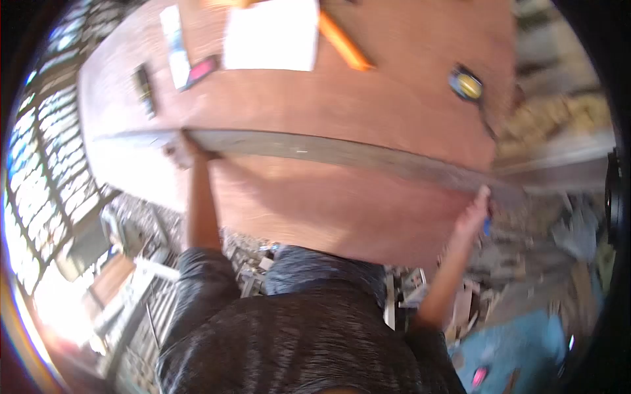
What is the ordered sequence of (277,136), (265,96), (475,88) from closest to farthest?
(475,88)
(265,96)
(277,136)

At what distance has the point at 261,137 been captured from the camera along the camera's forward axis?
411mm

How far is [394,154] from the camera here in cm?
36.7

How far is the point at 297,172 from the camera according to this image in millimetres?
450

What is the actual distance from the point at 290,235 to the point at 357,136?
332 millimetres

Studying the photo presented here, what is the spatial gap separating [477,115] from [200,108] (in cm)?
61.5

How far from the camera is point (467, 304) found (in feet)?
4.260

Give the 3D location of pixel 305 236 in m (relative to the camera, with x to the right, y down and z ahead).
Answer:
(-0.023, 0.102, 0.551)

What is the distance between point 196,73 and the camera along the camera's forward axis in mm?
349

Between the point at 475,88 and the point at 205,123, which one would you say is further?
the point at 205,123

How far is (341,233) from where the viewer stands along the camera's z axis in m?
0.518

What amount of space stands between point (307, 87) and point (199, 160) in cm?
30.2

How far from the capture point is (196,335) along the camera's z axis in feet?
0.525

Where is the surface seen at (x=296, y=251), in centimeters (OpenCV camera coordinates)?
(-5.0, 15.1, 57.8)

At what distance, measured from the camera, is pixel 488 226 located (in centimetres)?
31.4

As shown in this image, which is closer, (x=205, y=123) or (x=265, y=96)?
(x=265, y=96)

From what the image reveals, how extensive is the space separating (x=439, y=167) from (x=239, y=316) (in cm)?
43.5

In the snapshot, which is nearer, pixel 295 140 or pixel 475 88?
pixel 475 88

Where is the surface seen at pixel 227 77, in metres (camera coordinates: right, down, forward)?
(-0.188, -0.265, 0.352)

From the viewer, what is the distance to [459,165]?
1.105 feet

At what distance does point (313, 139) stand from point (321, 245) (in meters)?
0.296

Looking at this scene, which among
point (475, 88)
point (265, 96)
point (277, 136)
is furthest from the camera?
point (277, 136)

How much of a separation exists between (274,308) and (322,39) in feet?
1.449
